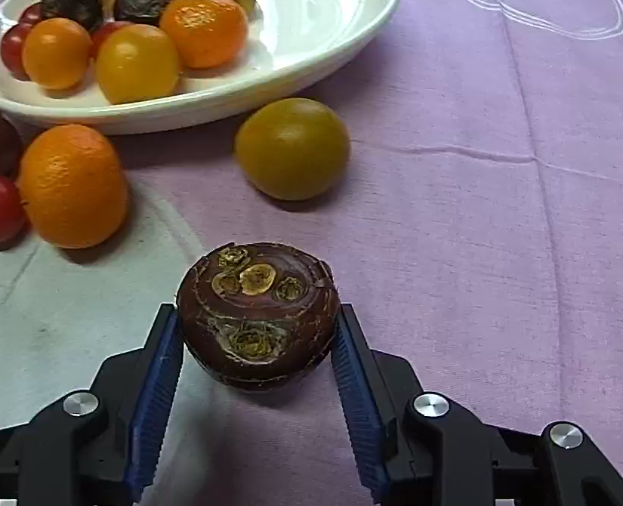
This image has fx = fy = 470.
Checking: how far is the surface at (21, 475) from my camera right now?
~5.5 cm.
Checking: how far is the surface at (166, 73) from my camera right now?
~17.5 cm.
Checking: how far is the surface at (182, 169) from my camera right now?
~18.3 cm.
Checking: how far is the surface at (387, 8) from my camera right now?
~19.1 cm.
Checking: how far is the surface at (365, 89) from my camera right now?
~21.5 cm.
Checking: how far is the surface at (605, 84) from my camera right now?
~21.8 cm.
